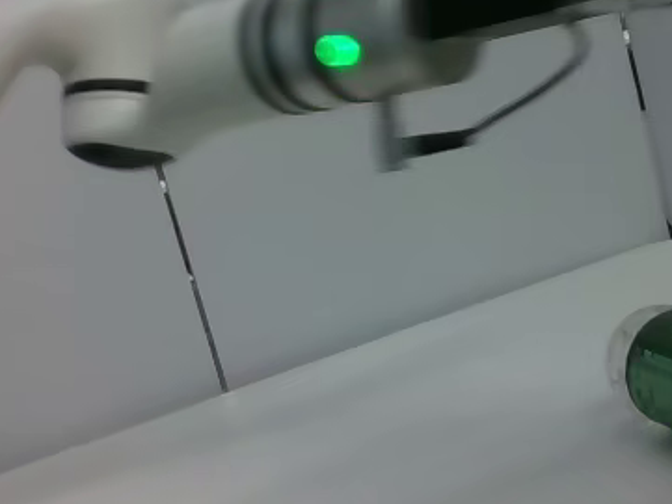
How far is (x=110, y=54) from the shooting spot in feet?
1.720

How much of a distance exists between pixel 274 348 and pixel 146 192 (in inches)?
6.09

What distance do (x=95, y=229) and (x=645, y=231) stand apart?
1.475 ft

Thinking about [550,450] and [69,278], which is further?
[69,278]

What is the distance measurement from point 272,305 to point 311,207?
0.269ft

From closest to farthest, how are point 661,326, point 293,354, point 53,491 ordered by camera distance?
point 661,326 < point 53,491 < point 293,354

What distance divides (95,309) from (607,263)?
16.10 inches

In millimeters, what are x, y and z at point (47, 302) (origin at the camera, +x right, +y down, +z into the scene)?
(-207, 35, 848)

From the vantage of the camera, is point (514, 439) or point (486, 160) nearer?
point (514, 439)

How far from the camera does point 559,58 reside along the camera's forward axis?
916 millimetres

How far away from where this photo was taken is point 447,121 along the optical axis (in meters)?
0.898

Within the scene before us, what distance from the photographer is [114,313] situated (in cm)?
85.9

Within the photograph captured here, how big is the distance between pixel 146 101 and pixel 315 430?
11.17 inches

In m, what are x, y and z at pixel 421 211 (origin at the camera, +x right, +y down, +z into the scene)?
(0.068, -0.033, 0.902)

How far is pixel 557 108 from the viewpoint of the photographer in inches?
36.14

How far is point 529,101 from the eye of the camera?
902mm

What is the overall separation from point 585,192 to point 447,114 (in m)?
0.139

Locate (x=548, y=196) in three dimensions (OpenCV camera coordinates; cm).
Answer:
(17.6, -4.6, 92.4)

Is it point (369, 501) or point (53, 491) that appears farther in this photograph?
point (53, 491)

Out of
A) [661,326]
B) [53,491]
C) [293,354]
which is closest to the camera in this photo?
[661,326]

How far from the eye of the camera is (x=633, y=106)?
0.933 metres

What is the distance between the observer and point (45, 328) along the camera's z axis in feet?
2.787

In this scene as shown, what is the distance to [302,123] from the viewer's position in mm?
873
